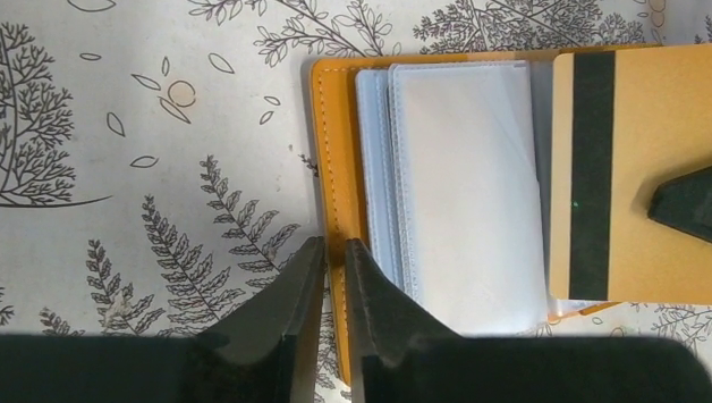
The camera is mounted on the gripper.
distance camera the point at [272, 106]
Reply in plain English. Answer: It's roughly 5.7 in from the lens.
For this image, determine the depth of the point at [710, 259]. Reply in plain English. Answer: Roughly 6.4 in from the viewpoint.
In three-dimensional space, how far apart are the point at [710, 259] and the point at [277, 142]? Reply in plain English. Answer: It's about 5.8 in.
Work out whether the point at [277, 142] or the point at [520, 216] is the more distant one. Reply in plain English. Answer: The farther one is the point at [520, 216].
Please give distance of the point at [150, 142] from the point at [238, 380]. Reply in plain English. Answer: I'd say 4.1 in.
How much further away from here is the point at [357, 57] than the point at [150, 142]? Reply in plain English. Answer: The point at [357, 57] is 0.9 in farther back.
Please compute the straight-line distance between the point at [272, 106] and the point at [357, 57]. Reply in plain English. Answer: approx 1.3 in
